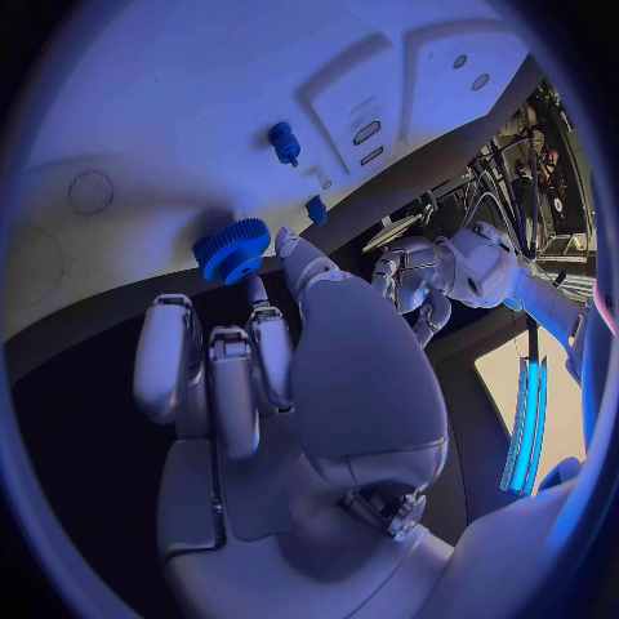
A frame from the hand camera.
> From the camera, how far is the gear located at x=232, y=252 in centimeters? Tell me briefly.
Looking through the camera, the gear located at x=232, y=252 is about 11.0 cm away.
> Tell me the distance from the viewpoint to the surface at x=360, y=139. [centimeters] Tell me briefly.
From the viewpoint of this photo, the surface at x=360, y=139 is 10.3 cm away.
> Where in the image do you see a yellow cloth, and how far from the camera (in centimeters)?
There isn't a yellow cloth in this view.
